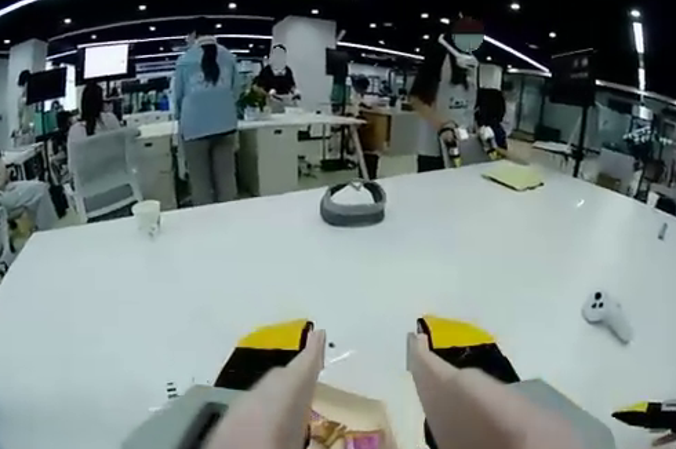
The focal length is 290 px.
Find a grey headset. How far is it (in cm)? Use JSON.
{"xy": [353, 205], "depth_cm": 71.7}
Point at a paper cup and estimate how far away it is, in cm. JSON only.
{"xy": [146, 215], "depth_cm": 53.6}
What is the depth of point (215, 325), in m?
0.361
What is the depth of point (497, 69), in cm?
531.0
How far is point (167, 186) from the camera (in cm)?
207.0
